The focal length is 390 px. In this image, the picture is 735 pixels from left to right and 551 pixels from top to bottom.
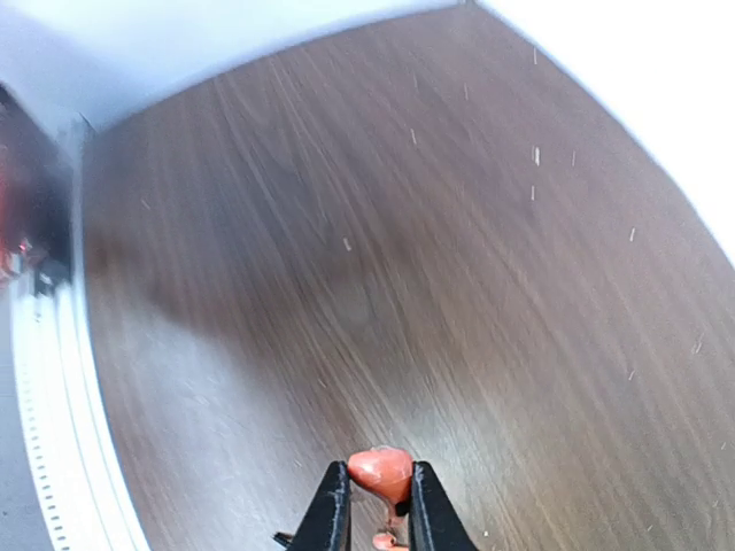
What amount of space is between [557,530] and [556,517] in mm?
13

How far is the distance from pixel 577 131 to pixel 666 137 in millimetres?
138

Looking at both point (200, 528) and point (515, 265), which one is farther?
point (515, 265)

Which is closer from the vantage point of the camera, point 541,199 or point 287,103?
point 541,199

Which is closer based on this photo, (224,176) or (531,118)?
(224,176)

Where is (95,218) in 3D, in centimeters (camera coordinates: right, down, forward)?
(-34.1, -6.7, 39.3)

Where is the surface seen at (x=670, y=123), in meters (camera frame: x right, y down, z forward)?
(0.390, -0.197, 0.382)

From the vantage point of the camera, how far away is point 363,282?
0.347 metres

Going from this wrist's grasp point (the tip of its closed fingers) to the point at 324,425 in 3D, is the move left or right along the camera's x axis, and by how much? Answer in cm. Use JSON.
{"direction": "left", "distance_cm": 4.1}

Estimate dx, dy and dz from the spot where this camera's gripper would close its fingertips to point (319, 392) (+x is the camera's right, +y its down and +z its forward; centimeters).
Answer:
(-4.5, 4.3, 21.6)

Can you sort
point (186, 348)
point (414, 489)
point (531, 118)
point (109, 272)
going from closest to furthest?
point (414, 489), point (186, 348), point (109, 272), point (531, 118)

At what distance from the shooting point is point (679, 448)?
10.46 inches

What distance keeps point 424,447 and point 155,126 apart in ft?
1.666

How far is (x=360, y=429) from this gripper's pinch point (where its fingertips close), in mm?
214

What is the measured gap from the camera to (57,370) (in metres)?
0.313

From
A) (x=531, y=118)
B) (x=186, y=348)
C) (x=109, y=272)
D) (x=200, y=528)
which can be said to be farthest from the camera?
(x=531, y=118)

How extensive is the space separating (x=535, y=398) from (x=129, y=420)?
366 mm

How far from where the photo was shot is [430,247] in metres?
0.360

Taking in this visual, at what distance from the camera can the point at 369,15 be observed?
22.21 inches

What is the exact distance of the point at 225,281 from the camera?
1.154 ft

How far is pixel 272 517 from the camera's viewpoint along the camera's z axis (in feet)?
0.866

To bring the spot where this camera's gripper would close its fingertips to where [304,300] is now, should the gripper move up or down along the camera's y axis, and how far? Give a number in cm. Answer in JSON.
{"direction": "up", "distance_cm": 3.1}

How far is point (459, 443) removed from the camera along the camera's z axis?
28.6 cm

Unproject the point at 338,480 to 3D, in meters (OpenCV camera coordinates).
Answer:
(-0.008, 0.047, 0.080)

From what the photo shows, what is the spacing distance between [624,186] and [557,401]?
270 mm

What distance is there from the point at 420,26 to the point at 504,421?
22.04 inches

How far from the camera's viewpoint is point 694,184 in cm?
38.2
